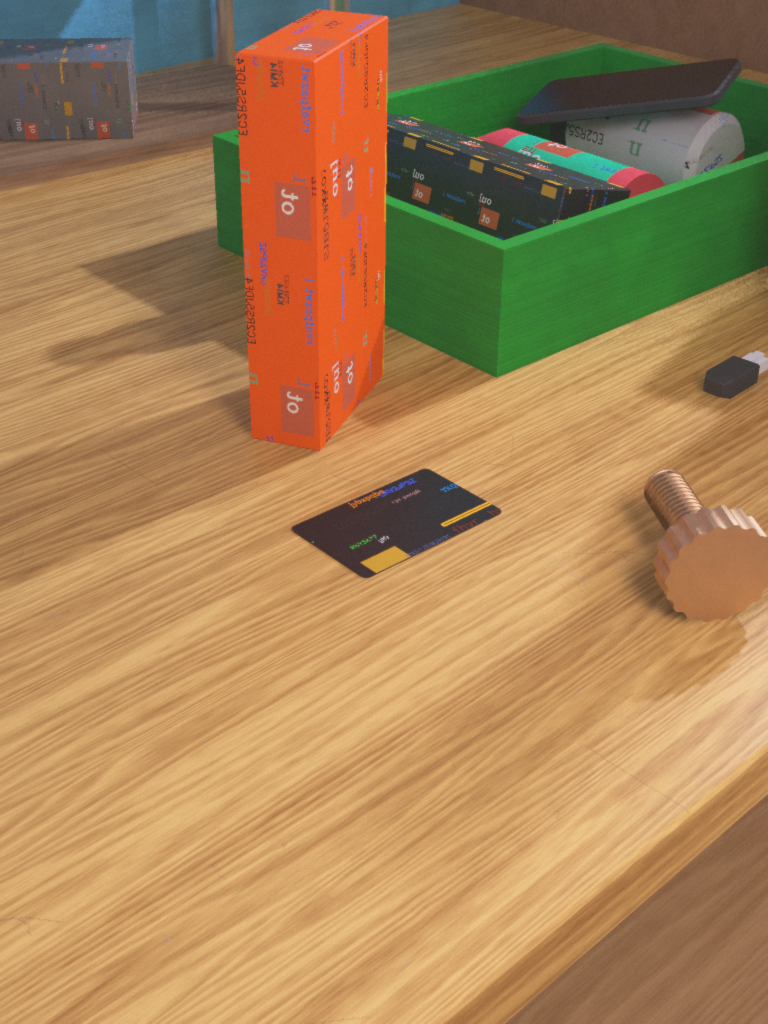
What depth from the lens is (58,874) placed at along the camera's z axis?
47.3 centimetres

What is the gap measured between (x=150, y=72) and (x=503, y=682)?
3.066ft

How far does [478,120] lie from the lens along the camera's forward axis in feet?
3.474

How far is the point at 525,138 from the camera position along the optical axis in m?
0.952

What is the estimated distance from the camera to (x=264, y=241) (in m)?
0.668

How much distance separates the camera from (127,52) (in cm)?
110.4

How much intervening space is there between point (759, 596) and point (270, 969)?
268 mm

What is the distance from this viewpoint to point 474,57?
1.382 meters

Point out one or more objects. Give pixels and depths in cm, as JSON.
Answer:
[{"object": "box", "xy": [313, 221], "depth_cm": 65.4}, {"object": "phone", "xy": [631, 92], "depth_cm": 98.7}]

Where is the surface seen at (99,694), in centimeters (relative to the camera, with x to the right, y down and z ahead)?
(-11.0, 7.1, 55.2)

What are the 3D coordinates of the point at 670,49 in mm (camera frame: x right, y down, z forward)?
(283, -457, 1408)

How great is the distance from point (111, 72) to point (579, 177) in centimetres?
42.2

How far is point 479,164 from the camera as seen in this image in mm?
847

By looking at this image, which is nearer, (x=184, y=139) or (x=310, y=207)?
(x=310, y=207)

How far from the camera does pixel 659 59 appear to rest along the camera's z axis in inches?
42.86

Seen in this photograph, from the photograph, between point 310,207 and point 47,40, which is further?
point 47,40

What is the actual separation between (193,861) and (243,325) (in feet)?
1.420

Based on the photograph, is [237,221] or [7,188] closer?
[237,221]
